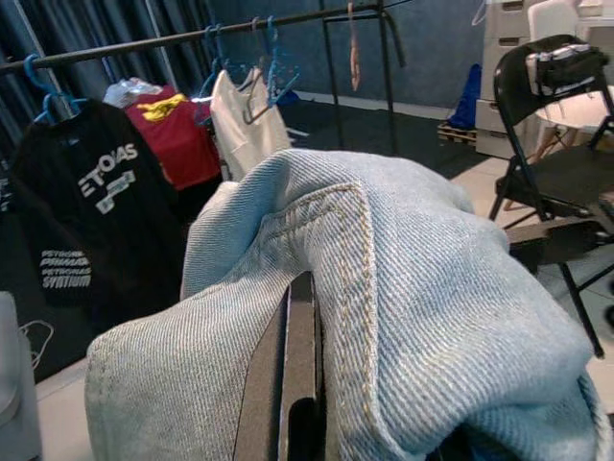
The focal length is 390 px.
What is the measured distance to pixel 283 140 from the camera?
0.958 m

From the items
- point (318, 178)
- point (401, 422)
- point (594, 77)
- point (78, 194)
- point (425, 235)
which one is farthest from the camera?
point (594, 77)

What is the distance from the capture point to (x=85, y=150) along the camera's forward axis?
766mm

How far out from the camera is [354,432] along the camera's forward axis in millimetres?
63

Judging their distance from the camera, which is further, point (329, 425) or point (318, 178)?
point (318, 178)

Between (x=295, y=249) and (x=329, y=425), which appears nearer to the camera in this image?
(x=329, y=425)

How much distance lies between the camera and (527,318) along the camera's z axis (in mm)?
78

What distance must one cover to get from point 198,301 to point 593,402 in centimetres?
11.0

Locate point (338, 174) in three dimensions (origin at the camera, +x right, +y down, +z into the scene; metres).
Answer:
(0.007, -0.014, 0.103)

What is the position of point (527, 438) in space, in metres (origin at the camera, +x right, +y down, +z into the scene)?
(0.039, 0.038, 0.069)

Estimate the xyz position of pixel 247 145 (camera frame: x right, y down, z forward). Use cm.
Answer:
(-13.7, -17.9, 84.9)

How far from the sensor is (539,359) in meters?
0.071

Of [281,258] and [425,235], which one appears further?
[281,258]

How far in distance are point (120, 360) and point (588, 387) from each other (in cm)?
11.9

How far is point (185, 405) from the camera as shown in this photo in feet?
0.317

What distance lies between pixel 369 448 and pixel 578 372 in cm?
5.1

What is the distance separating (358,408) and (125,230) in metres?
0.854

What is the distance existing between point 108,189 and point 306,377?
2.776ft

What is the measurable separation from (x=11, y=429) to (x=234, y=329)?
1.005m

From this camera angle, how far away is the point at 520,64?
3.506 feet

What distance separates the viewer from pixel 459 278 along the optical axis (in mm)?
79

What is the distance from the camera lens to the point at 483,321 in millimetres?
73

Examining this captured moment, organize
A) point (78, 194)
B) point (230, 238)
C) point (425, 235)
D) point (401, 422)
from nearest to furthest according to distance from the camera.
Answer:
1. point (401, 422)
2. point (425, 235)
3. point (230, 238)
4. point (78, 194)
